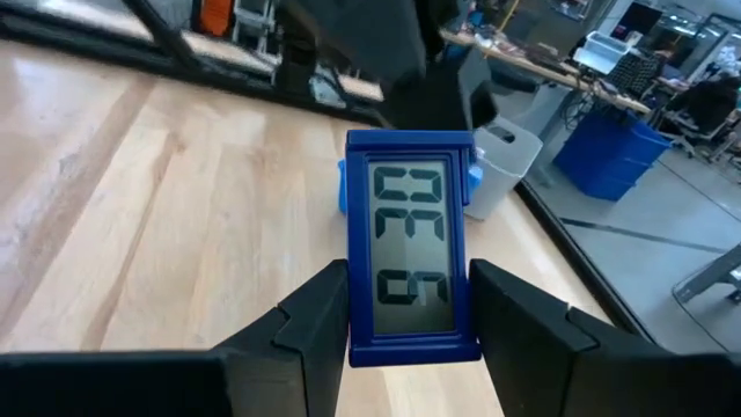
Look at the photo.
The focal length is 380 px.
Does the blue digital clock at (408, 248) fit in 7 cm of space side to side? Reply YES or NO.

YES.

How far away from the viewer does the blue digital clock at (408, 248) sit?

9.9 cm.

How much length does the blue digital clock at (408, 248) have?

6.0 cm.

